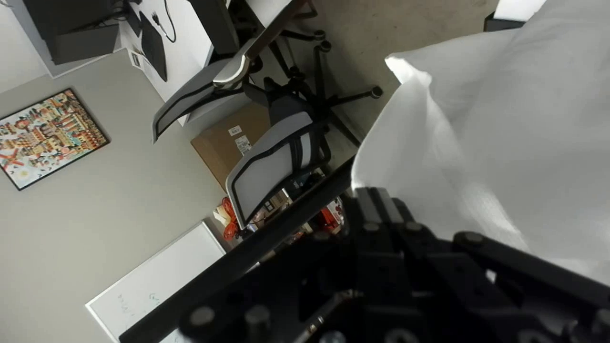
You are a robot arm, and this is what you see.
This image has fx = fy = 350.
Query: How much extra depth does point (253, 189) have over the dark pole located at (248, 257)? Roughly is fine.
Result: Estimated 123 cm.
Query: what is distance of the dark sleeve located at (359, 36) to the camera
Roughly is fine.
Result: I'd need a view that shows the dark sleeve, and this one doesn't.
